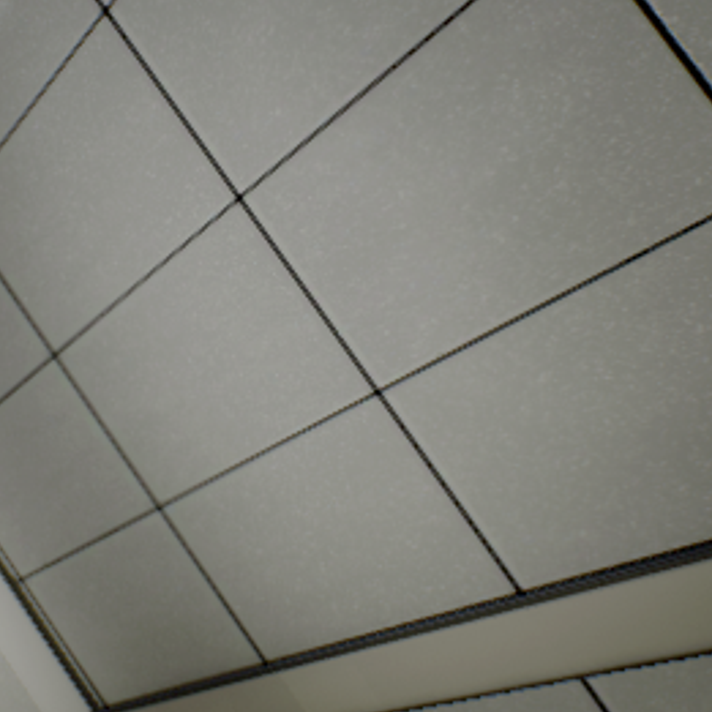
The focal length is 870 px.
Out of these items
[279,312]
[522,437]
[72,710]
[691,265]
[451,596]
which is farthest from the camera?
[72,710]

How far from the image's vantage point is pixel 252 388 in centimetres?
198

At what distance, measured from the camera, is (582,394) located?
1621mm

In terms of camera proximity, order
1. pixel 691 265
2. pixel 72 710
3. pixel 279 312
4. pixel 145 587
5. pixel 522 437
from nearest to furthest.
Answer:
pixel 691 265
pixel 522 437
pixel 279 312
pixel 145 587
pixel 72 710

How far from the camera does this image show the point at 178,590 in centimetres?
242

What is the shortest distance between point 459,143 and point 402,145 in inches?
4.2

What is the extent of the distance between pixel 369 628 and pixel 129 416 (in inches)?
30.3

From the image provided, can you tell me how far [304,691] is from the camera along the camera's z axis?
226 centimetres

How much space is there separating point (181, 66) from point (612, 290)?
0.92 metres

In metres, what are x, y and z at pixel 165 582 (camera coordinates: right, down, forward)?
(-0.54, 0.61, 2.44)

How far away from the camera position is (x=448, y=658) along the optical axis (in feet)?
6.49

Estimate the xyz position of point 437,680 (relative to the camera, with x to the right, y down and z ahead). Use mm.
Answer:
(159, 685, 2023)

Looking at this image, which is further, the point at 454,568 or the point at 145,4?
the point at 454,568

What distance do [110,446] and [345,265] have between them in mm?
957

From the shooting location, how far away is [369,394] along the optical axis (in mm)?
1835

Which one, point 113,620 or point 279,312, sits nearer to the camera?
point 279,312

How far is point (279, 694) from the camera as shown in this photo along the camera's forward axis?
7.58 feet

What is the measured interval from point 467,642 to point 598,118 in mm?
1106

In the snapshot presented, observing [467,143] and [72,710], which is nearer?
[467,143]

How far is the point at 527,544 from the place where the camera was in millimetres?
1820

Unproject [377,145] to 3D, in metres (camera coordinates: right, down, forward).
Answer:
(0.03, -0.39, 1.58)

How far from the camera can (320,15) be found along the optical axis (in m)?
1.51

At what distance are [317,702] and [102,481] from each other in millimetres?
784
